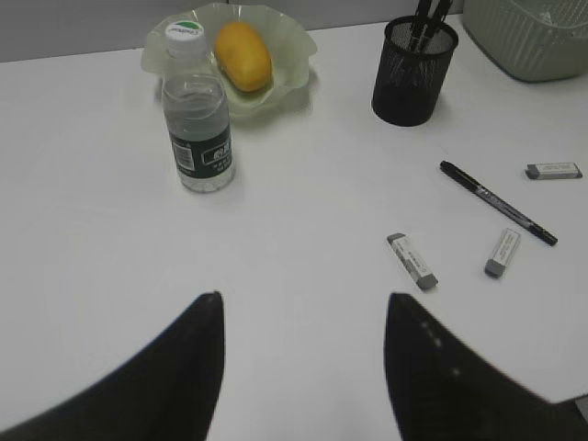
Operator: A robot computes the horizontal offset from the grey-and-white eraser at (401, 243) to the bottle at (193, 94) in image pixels, with x increasing rightward. Is that offset negative or positive?
a. negative
b. positive
Robot: a
Operator: Reading the photo right to left like a line of Arabic text, do you come to the grey-and-white eraser after or before the photo's centre?
a. after
b. before
Robot: b
Operator: If the left and right halves of the photo were swapped, would the bottle at (193, 94) end up in the left half?
a. yes
b. no
Robot: b
